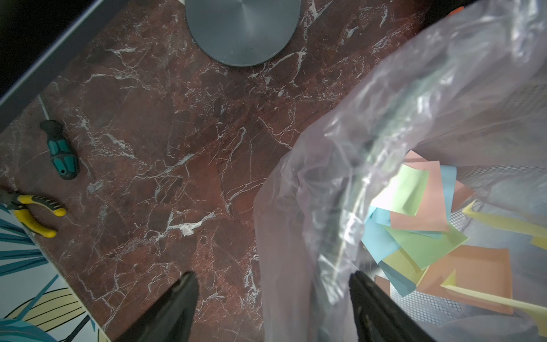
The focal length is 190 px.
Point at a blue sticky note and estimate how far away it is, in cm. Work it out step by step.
Position in the image: (380, 244)
Endpoints: (365, 247), (387, 232)
Span in pixels = √((387 - 365)² + (247 - 232)²) = 27 px
Physical span ≈ 3.1 cm
Depth = focal length × physical span / span in pixels = 190 × 3.1 / 27 = 21.8 cm
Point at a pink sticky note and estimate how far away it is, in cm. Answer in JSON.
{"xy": [430, 219], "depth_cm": 20.6}
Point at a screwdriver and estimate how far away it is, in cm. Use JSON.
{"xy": [63, 158], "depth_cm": 31.9}
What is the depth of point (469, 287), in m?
0.176
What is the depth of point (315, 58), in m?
0.334
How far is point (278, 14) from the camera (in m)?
0.326
